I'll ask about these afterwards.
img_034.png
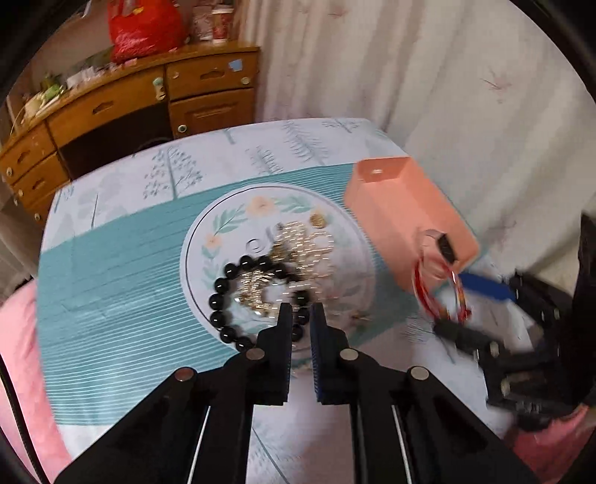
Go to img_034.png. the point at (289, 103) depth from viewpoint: 59.0cm
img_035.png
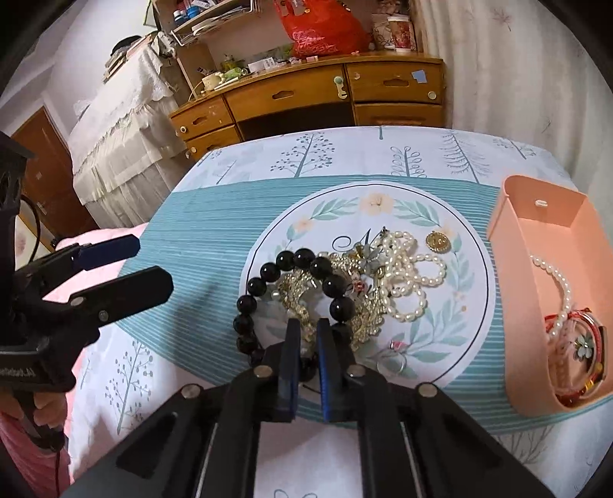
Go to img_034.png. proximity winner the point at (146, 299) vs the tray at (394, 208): the point at (146, 299)
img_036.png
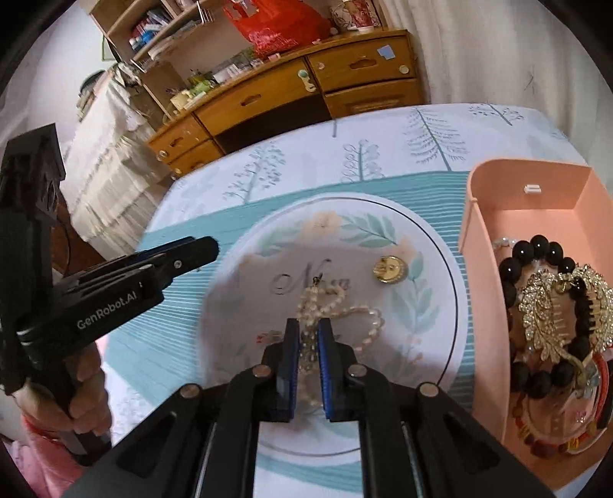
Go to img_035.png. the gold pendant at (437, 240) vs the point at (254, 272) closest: the gold pendant at (437, 240)
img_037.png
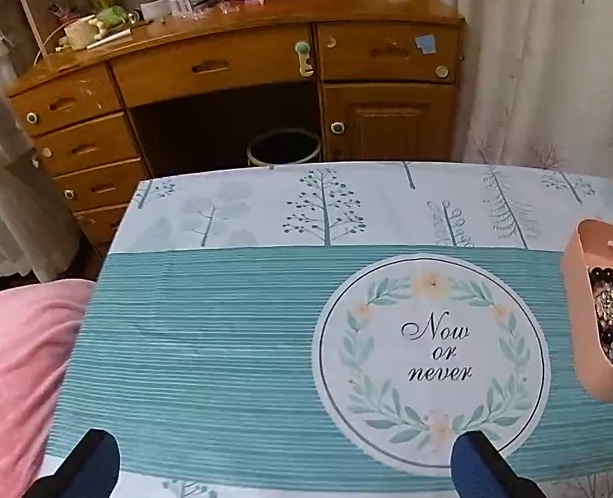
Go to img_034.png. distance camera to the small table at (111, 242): 20.2cm
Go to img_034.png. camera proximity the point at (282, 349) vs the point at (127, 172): the point at (282, 349)
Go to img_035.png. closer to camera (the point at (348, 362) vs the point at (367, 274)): the point at (348, 362)
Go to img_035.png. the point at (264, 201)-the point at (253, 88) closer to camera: the point at (264, 201)
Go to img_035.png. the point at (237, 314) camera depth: 17.4cm
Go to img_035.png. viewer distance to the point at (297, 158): 28.6cm
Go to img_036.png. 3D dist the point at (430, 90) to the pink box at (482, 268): 70.9cm
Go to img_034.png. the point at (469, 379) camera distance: 18.5cm
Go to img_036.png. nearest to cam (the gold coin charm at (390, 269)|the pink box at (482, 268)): the pink box
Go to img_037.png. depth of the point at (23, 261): 114.5cm
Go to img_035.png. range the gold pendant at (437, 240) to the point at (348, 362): 12.8cm
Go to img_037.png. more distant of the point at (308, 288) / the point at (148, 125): the point at (148, 125)
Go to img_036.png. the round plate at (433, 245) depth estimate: 13.8cm
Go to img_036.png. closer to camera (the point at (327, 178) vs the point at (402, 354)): the point at (402, 354)
